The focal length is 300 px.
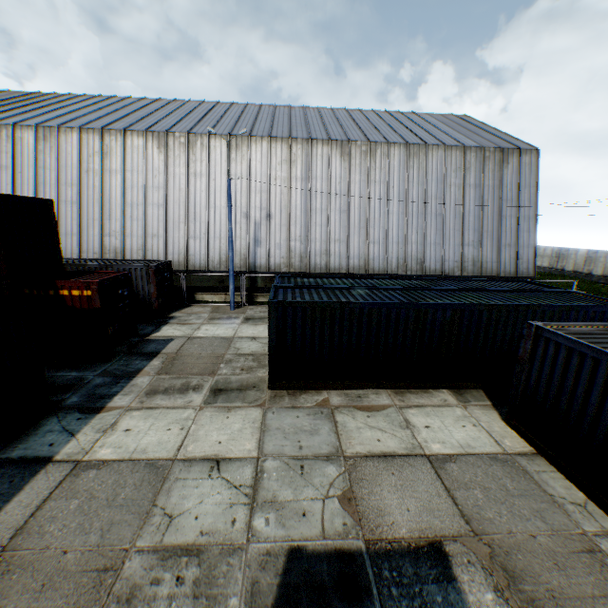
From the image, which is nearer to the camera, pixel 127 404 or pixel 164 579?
pixel 164 579

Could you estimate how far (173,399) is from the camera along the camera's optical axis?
9266 millimetres

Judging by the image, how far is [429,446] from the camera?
24.8 feet

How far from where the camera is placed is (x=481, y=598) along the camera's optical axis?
4.45m

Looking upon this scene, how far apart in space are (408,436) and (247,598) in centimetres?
508

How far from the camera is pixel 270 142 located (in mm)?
21828

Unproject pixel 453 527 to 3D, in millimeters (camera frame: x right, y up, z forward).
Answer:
(2711, -4053, 5508)

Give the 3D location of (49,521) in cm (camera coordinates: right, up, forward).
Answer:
(-453, -387, 541)

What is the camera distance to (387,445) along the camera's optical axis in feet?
24.8

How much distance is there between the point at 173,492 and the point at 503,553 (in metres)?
6.05

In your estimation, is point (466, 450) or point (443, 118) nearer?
point (466, 450)

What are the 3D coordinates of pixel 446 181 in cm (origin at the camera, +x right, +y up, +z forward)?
(1059, 910, 2267)

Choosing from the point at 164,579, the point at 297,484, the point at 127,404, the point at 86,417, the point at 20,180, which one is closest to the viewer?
the point at 164,579

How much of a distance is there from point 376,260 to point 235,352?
1378 centimetres

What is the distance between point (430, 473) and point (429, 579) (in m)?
2.28

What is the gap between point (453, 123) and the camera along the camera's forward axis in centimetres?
2914

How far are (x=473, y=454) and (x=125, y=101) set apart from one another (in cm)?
3797

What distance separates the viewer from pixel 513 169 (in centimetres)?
2297

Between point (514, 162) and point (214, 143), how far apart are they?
73.3 feet

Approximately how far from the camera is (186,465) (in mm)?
6766

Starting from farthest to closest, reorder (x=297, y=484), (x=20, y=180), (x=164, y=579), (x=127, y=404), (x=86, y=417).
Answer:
1. (x=20, y=180)
2. (x=127, y=404)
3. (x=86, y=417)
4. (x=297, y=484)
5. (x=164, y=579)

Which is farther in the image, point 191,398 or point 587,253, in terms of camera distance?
point 587,253

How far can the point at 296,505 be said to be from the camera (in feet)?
19.2
